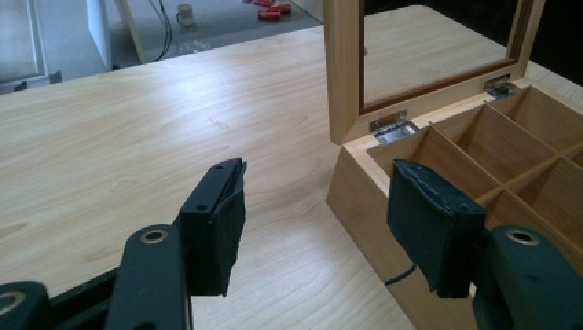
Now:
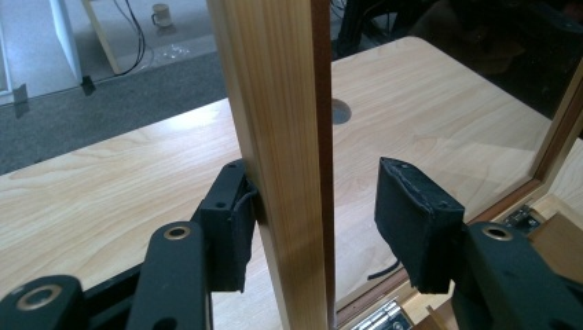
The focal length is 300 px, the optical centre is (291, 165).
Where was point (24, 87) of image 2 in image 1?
[59, 73]
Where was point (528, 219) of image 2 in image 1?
[507, 88]
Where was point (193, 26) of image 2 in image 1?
[213, 26]
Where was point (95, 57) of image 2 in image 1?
[124, 49]
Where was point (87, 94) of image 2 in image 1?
hidden
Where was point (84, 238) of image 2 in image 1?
[160, 113]
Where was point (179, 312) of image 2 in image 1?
on the gripper
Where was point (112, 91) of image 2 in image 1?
hidden
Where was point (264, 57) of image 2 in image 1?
out of view
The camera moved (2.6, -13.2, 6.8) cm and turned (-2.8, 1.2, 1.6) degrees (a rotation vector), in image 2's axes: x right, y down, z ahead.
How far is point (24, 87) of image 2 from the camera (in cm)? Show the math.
In image 1: (59, 73)
Lens distortion: small
Without the rotation = (59, 73) rotated by (2.8, -1.2, -1.6) degrees = (42, 62)
Parallax in y = 62 − 87 = -25 px
Pixels from centre = 62 − 165 = -103 px
Depth = (focal length × move down − pixels from centre × move ahead) / parallax = (300 × (-13.2) − (-103) × 6.8) / (-25) = (-3960 − (-700.4)) / (-25) = -3259.6 / (-25) = 130.4 cm
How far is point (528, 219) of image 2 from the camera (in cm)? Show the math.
In image 1: (507, 88)
Lens distortion: small
Without the rotation = (507, 88) rotated by (2.8, -1.2, -1.6) degrees = (498, 67)
Parallax in y = 67 − 219 = -152 px
Pixels from centre = 67 − 165 = -98 px
Depth = (focal length × move down − pixels from centre × move ahead) / parallax = (300 × (-13.2) − (-98) × 6.8) / (-152) = (-3960 − (-666.4)) / (-152) = -3293.6 / (-152) = 21.7 cm
